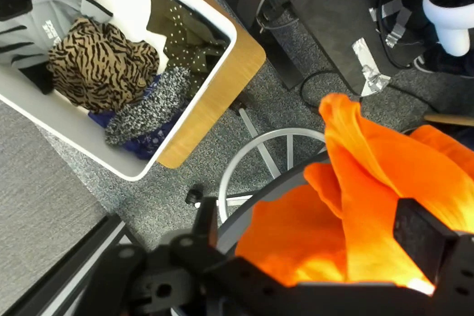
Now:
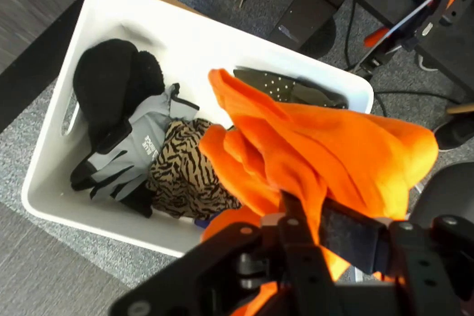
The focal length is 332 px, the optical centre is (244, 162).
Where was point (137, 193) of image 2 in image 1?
[38, 70]
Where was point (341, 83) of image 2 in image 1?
[220, 23]
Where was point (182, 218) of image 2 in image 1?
[79, 107]
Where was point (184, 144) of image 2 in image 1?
[82, 39]
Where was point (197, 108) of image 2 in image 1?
[109, 14]
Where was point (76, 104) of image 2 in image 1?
out of view
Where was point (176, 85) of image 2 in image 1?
out of view
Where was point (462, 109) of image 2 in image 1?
[438, 118]
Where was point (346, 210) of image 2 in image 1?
on the gripper
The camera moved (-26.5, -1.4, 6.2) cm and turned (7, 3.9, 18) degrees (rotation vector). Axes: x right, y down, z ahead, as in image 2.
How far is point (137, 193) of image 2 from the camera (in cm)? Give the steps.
In image 1: (38, 70)
Lens distortion: small
Without the rotation = (38, 70) rotated by (-7, -3.9, -18) degrees = (-4, 182)
Shift in x = -4 - 137 = -141 px
Pixels from centre = -4 - 244 = -248 px
Depth = (focal length * move right - pixels from centre * move ahead) / shift = (332 * (-26.5) - (-248) * 6.2) / (-141) = (-8798 - (-1537.6)) / (-141) = -7260.4 / (-141) = 51.5 cm
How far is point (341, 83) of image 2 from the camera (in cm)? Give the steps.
In image 1: (220, 23)
Lens distortion: small
Without the rotation = (220, 23) rotated by (-7, -3.9, -18) degrees = (164, 84)
Shift in x = 164 - 341 = -177 px
Pixels from centre = 164 - 244 = -80 px
Depth = (focal length * move right - pixels from centre * move ahead) / shift = (332 * (-26.5) - (-80) * 6.2) / (-177) = (-8798 - (-496)) / (-177) = -8302 / (-177) = 46.9 cm
